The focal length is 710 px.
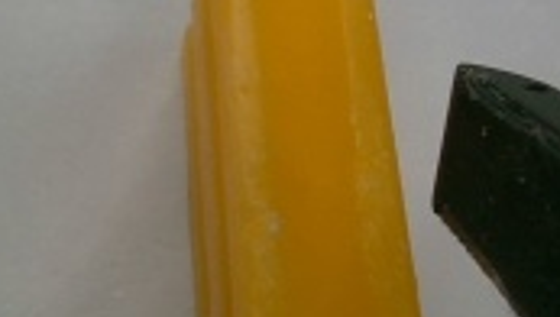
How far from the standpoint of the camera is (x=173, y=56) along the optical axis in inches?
7.68

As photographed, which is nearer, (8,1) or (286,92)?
(286,92)

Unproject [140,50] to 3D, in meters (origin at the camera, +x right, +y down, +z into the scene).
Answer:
(-0.039, -0.030, 0.193)

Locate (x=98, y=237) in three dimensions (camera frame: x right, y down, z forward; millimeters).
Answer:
(-47, 21, 177)

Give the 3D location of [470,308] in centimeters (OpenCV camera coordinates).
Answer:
(4.7, 3.8, 19.3)

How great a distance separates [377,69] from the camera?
0.427ft

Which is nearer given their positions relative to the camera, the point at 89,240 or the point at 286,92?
the point at 286,92

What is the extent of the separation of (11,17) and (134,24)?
35 millimetres

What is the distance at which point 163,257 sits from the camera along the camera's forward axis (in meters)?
0.180

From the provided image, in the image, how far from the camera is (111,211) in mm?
180

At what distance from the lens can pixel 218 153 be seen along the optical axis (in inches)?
5.24

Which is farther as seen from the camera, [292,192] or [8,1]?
[8,1]

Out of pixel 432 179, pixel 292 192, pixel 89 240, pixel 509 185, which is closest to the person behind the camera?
pixel 509 185

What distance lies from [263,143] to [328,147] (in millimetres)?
11

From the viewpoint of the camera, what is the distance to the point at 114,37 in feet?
0.633

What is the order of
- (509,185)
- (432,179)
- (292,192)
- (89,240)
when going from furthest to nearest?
1. (432,179)
2. (89,240)
3. (292,192)
4. (509,185)

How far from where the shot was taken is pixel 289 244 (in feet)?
0.384

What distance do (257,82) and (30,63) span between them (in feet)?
0.296

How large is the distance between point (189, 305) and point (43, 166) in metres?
0.052

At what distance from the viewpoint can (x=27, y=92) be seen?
18.3cm

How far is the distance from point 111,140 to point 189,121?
0.022 meters

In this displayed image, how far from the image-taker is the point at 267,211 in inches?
4.64

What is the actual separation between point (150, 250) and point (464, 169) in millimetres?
96
